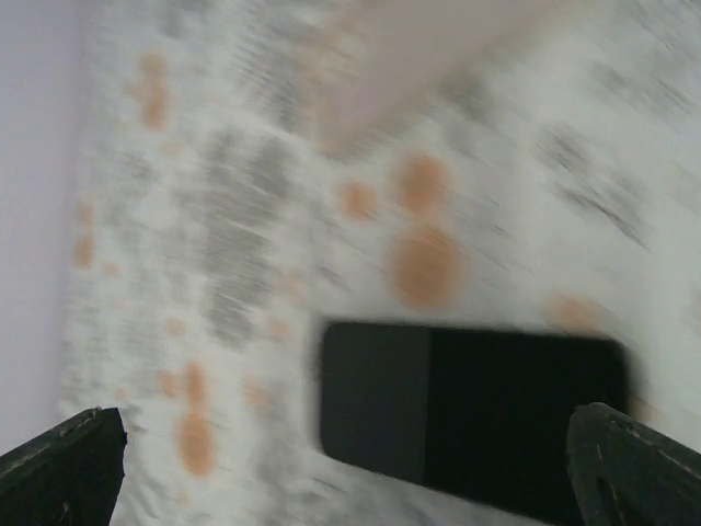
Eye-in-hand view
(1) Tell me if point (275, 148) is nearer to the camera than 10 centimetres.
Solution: Nope.
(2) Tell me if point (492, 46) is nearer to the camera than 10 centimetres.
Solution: Nope.
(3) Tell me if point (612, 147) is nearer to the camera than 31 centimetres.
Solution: Yep.
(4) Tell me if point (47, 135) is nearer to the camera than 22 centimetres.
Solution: Nope.
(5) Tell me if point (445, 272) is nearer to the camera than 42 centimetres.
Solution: Yep.
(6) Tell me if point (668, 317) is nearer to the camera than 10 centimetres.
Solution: Nope.
